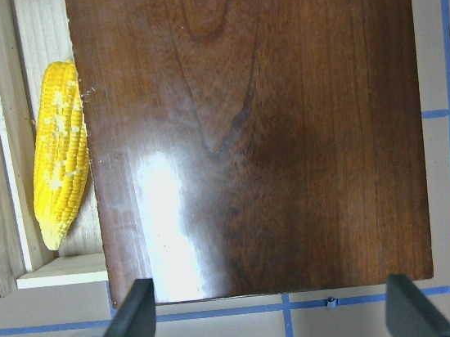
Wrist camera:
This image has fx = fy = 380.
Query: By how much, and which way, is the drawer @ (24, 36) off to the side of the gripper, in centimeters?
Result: Left by 23.1 cm.
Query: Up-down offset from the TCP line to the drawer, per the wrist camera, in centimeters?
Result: Up by 14.5 cm.
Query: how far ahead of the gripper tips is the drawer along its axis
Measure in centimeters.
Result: 24.0 cm.
